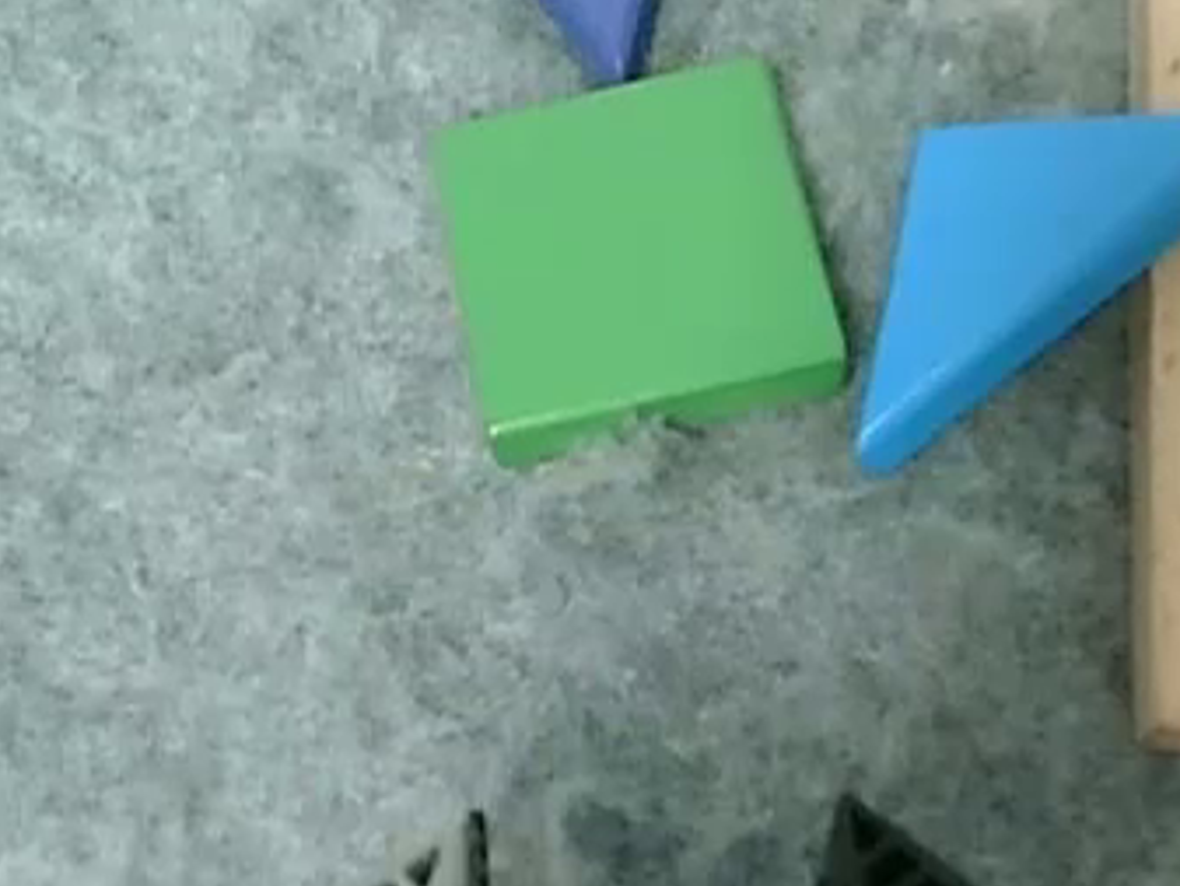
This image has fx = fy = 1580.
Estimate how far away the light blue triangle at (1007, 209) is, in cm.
15.7
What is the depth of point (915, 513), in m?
0.16
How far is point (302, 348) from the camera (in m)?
0.17
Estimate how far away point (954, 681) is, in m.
0.15
